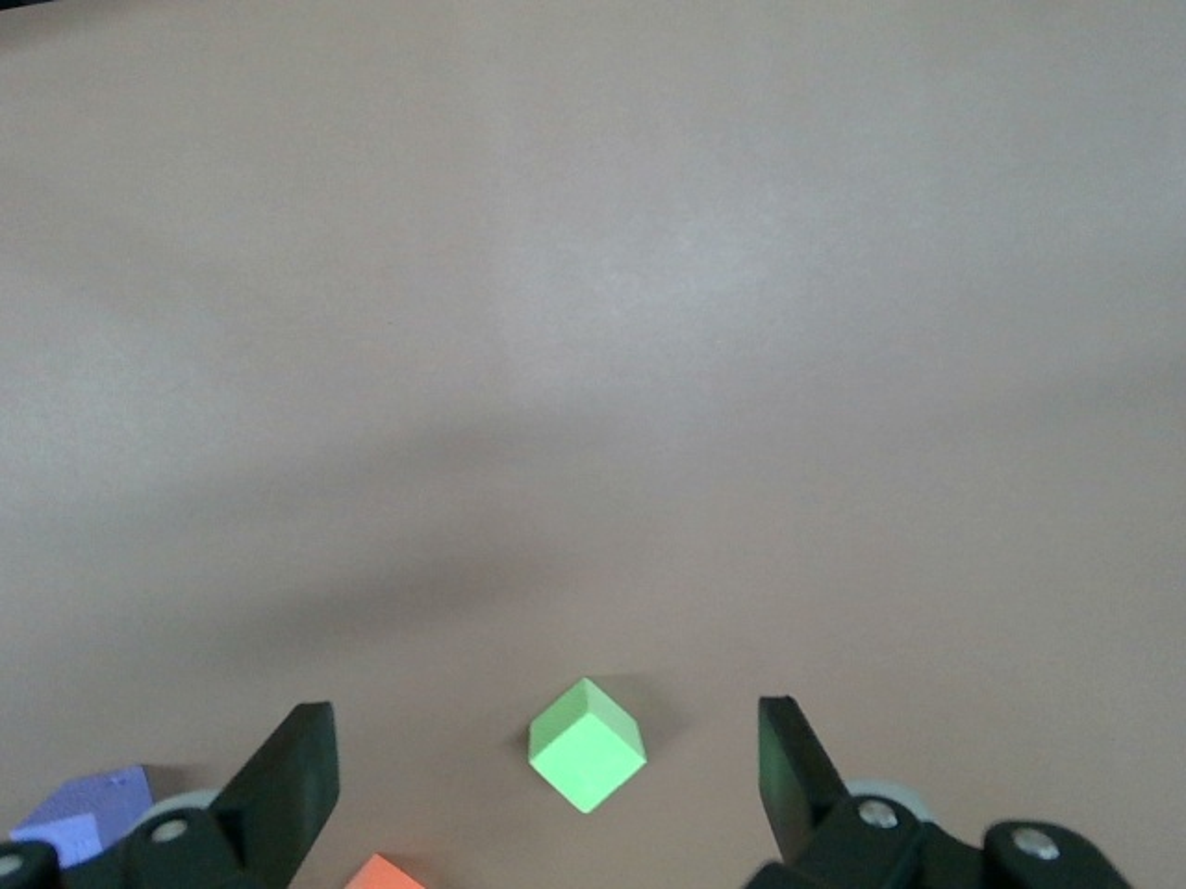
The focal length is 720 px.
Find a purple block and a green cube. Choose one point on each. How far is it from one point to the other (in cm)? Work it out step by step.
Purple block: at (93, 810), depth: about 49.9 cm
Green cube: at (586, 741), depth: about 51.4 cm
Gap in the image plane: about 34.9 cm
Depth gap = 51.4 - 49.9 = 1.5 cm
Straight-line distance = sqrt(gap in the image plane^2 + depth gap^2) = sqrt(34.9^2 + 1.5^2) = 34.9 cm
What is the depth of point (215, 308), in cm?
52.0
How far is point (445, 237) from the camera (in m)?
0.523
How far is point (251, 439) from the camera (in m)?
0.533
